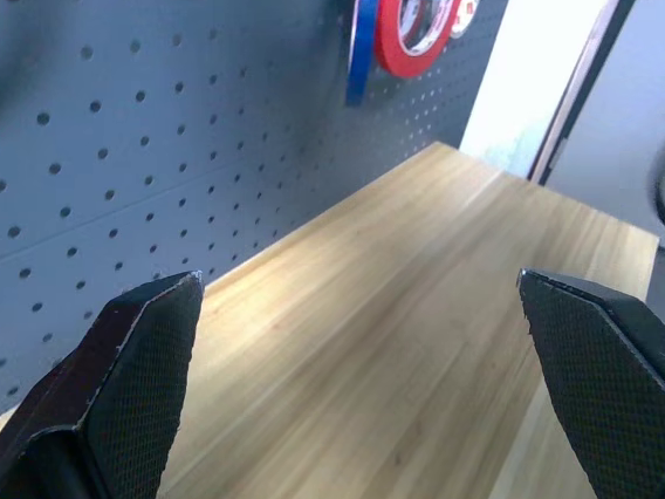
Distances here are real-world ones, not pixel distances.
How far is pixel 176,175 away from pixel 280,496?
0.204m
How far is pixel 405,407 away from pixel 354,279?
0.119m
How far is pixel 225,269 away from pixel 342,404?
0.162m
